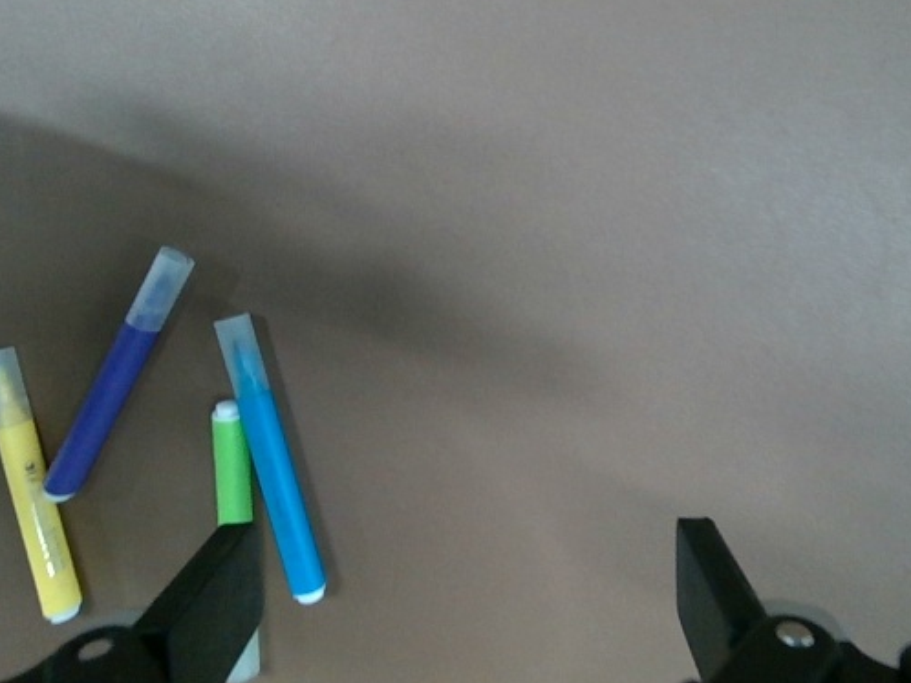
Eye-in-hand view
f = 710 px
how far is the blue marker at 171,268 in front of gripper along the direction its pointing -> The axial distance from the jaws to the blue marker at 171,268 is 14.2 centimeters.
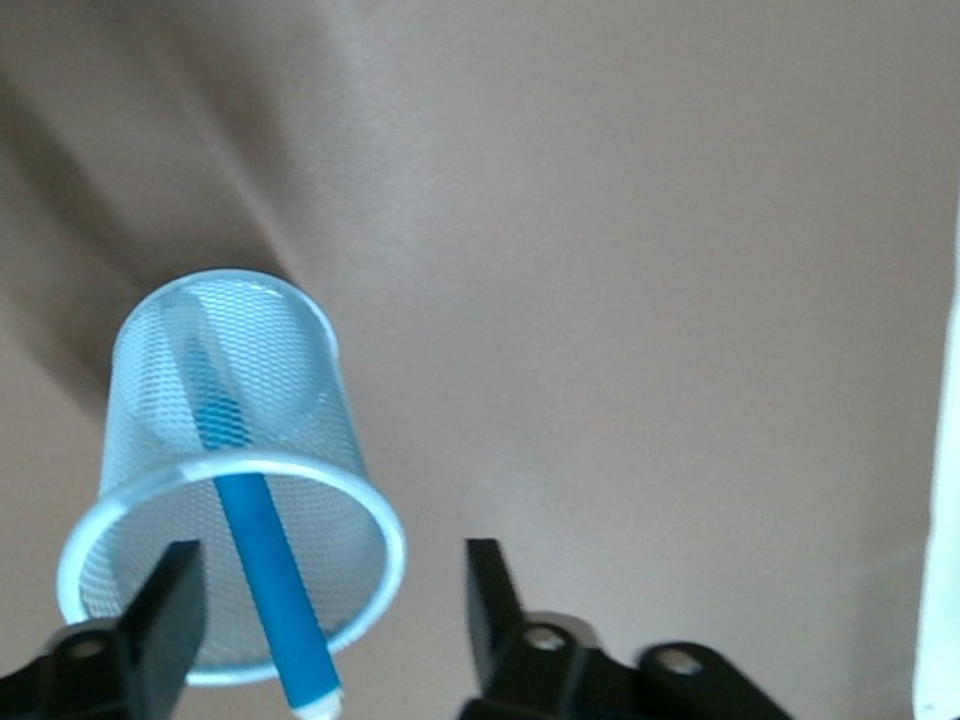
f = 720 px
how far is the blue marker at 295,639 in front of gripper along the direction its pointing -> The axial distance from the jaws to the blue marker at 295,639 is 2.7 centimeters.
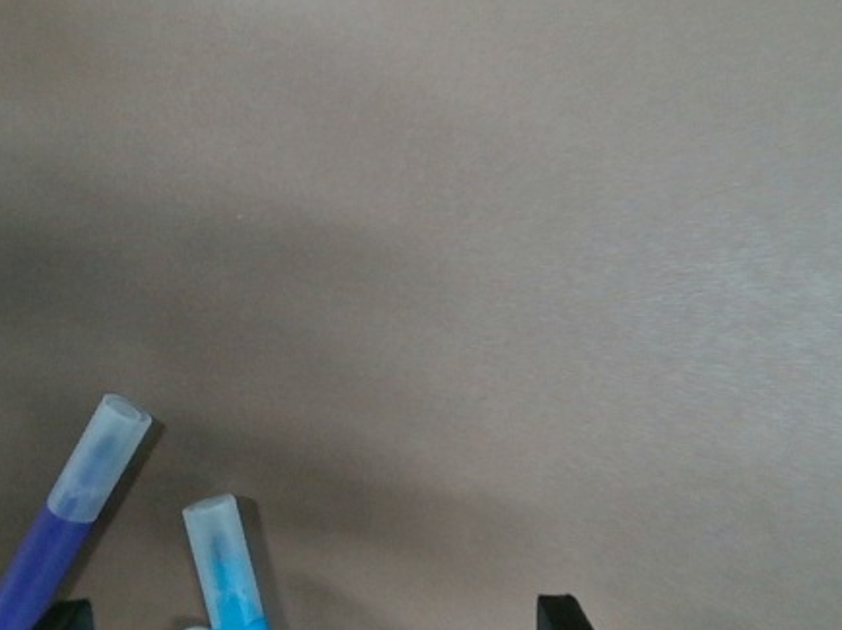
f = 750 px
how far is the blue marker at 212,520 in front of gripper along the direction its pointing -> The axial distance from the jaws to the blue marker at 212,520 is 4.4 centimeters.
